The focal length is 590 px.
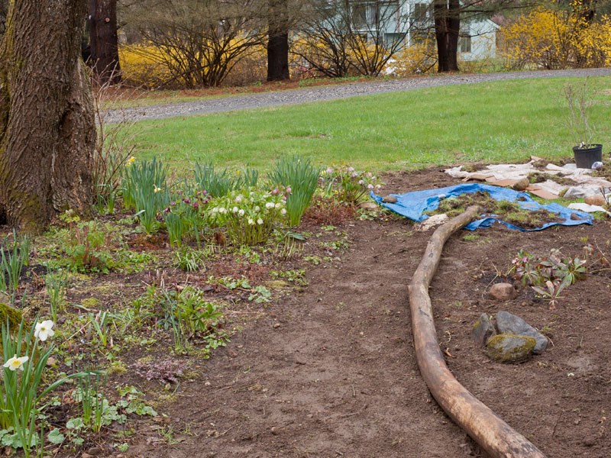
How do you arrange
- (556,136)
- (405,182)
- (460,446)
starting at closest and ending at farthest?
(460,446), (405,182), (556,136)

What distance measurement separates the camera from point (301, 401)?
117 inches

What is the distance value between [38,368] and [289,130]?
384 inches

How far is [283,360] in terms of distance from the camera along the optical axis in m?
3.39

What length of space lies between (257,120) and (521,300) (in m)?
9.99

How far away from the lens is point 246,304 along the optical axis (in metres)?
4.10

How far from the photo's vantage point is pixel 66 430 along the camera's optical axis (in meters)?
2.54

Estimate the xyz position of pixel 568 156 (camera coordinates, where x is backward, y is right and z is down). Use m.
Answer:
(-8.59, 3.81, -1.05)

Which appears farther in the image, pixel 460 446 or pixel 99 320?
pixel 99 320

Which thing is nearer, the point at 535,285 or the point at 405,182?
the point at 535,285

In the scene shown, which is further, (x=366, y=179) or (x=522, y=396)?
(x=366, y=179)

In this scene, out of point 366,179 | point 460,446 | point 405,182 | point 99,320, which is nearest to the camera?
point 460,446

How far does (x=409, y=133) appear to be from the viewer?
11094 millimetres

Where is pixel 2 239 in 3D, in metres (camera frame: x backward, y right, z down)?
(-4.91, -2.50, 0.09)

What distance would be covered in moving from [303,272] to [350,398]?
5.72ft

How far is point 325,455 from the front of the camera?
2543 millimetres

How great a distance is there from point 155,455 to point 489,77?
19230 millimetres

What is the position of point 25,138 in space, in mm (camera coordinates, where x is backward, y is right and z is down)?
(-5008, -2359, -763)

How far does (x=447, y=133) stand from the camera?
10914 mm

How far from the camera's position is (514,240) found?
16.9 feet

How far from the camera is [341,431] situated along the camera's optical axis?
8.88 ft

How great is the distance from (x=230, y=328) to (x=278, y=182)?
7.24 ft

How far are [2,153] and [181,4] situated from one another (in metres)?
16.2
